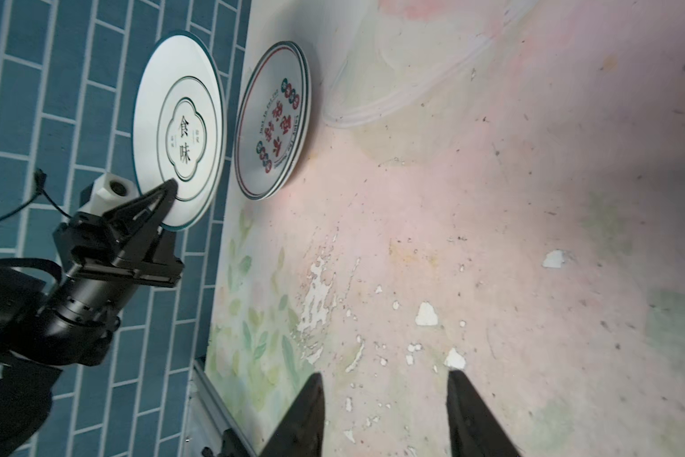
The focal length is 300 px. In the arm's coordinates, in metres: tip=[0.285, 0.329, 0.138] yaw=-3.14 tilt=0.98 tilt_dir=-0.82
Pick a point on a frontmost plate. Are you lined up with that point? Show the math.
Frontmost plate: at (275, 104)
Spot straight below the gripper: (527, 332)
Gap right in the picture: about -0.323 m
Gap up in the picture: about 0.257 m
Picture right, in the arm's axes = (cos(yaw), sin(yaw)) = (cos(-3.14), sin(-3.14)) = (-1.000, -0.002)
Picture up, in the arm's axes = (-sin(yaw), cos(yaw)) = (0.002, -1.000)
Move = gap right * picture right + gap up * picture up = -0.323 * (-1.000, -0.002) + 0.257 * (0.002, -1.000) = (0.324, -0.256) m
New position = tip + move = (0.285, 0.329) + (0.324, -0.256) = (0.609, 0.073) m
Length of the move = sqrt(0.324^2 + (-0.256)^2) = 0.413 m
Lined up (within 0.02 m)? 0.413 >= 0.02, so no
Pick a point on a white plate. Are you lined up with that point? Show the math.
White plate: at (180, 119)
Spot straight below the gripper: (527, 332)
Gap right in the picture: about -0.265 m
Gap up in the picture: about 0.170 m
Picture right, in the arm's axes = (cos(yaw), sin(yaw)) = (cos(-3.14), sin(-3.14)) = (-1.000, -0.002)
Picture up, in the arm's axes = (-sin(yaw), cos(yaw)) = (0.002, -1.000)
Move = gap right * picture right + gap up * picture up = -0.265 * (-1.000, -0.002) + 0.170 * (0.002, -1.000) = (0.265, -0.169) m
New position = tip + move = (0.285, 0.329) + (0.265, -0.169) = (0.550, 0.160) m
Length of the move = sqrt(0.265^2 + (-0.169)^2) = 0.314 m
Lined up (within 0.02 m)? 0.314 >= 0.02, so no
